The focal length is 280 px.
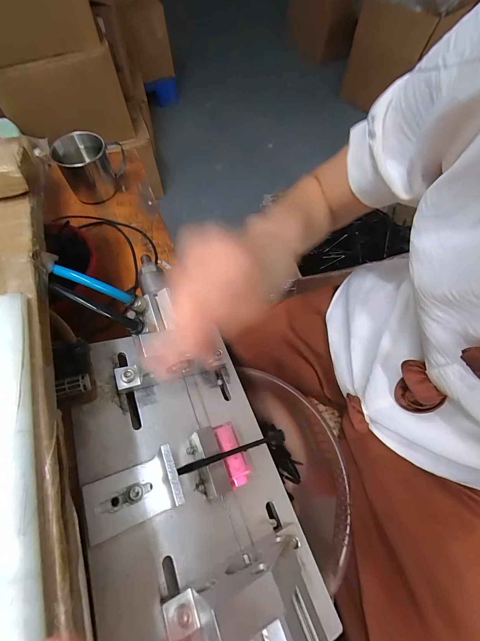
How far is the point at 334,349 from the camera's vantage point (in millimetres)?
434

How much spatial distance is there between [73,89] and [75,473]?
1.314 metres

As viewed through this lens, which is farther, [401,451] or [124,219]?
[124,219]

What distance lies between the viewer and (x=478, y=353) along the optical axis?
0.728ft

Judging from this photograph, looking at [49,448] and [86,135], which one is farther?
[86,135]

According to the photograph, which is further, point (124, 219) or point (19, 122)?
point (19, 122)

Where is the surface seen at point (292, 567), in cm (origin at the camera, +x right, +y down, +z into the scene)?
(3.3, 15.8, 18.0)

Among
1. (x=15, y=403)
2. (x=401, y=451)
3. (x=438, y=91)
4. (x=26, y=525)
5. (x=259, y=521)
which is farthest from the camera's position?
(x=401, y=451)

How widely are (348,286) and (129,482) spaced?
39.2cm

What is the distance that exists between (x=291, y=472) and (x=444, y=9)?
2.232 metres

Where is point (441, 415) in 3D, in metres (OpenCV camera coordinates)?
(0.221, 0.104, 0.321)

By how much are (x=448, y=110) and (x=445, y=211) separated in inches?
2.71

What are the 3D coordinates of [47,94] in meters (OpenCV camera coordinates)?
(-0.717, -0.835, 0.988)

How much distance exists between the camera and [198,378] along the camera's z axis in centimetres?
27.9

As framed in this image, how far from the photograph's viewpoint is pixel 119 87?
1082 mm

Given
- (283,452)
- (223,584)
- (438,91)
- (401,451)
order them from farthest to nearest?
(283,452) → (401,451) → (438,91) → (223,584)

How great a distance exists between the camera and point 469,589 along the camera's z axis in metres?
0.299

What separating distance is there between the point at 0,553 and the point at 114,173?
1.532ft

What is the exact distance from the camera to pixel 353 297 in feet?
1.420

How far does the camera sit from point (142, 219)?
0.408 meters

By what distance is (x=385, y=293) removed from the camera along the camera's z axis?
0.394 meters

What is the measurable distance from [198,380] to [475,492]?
1.157 ft

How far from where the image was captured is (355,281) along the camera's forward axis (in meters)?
0.441
